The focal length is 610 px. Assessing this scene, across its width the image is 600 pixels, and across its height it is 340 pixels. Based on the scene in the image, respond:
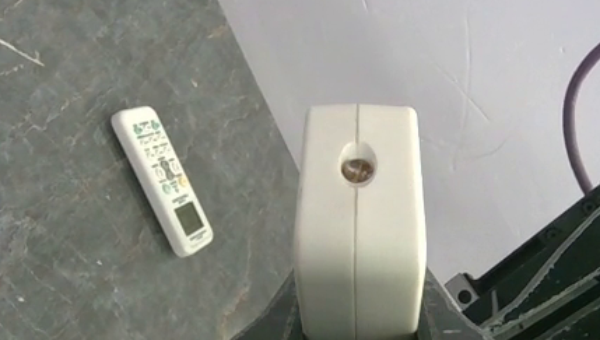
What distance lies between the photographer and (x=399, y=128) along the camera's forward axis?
0.329 feet

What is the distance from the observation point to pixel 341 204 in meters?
0.09

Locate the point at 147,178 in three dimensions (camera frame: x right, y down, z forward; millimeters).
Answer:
(-123, 8, 515)

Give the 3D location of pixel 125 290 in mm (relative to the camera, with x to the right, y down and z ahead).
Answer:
(-130, 91, 468)

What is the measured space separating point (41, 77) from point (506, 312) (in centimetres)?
40.2

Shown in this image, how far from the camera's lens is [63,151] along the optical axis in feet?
1.55

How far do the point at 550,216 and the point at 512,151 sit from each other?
0.10m

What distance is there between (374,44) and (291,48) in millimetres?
112

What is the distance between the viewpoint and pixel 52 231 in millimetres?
433

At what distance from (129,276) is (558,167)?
0.54 meters

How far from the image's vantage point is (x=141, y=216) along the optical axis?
0.52 m

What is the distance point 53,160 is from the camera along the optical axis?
46.0cm

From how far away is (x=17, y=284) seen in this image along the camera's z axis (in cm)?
39.5

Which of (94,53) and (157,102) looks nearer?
(94,53)

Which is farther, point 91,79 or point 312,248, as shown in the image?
point 91,79

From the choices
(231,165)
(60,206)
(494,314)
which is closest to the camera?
(494,314)

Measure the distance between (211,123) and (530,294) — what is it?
1.668 feet

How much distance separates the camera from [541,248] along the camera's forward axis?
228 millimetres

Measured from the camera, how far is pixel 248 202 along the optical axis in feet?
2.22

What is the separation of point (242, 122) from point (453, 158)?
27.8 cm

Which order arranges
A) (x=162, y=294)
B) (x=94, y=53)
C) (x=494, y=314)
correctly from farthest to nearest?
(x=94, y=53), (x=162, y=294), (x=494, y=314)

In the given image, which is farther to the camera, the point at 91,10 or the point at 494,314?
the point at 91,10

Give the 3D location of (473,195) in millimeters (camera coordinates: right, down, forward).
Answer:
(233, 34, 788)
